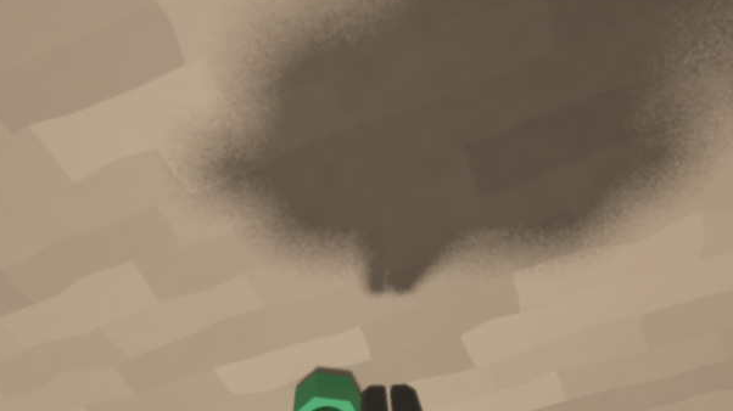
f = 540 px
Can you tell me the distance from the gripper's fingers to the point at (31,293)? 10.8 centimetres, roughly.
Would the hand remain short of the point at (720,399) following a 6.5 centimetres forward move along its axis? no
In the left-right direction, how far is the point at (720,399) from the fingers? Estimate: 11.6 centimetres to the right.
